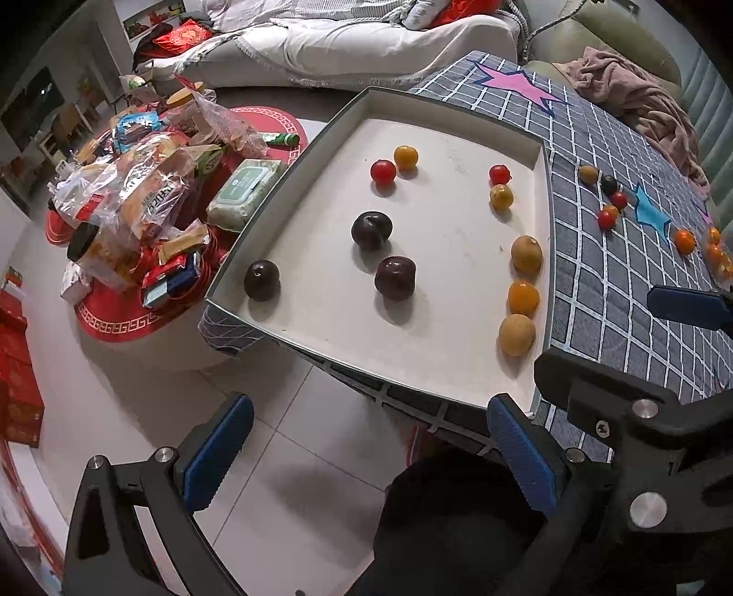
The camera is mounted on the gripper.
The point at (369, 437) and the white tray at (453, 114) sit about 0.694 metres from each other.
The point at (259, 275) and the point at (439, 316) sit about 0.122 metres from each other.
The point at (181, 299) and the point at (499, 306) sit about 0.426 metres from each other.
The point at (585, 162) and the point at (384, 374) sit about 0.386 metres from each other.
Measured from the camera, the white tray at (453, 114) is 0.246 metres away.
In this image, the point at (369, 437) is behind the point at (439, 316) by roughly 0.490 metres.
The estimated depth of the point at (259, 275) from the camera is 0.173 metres.
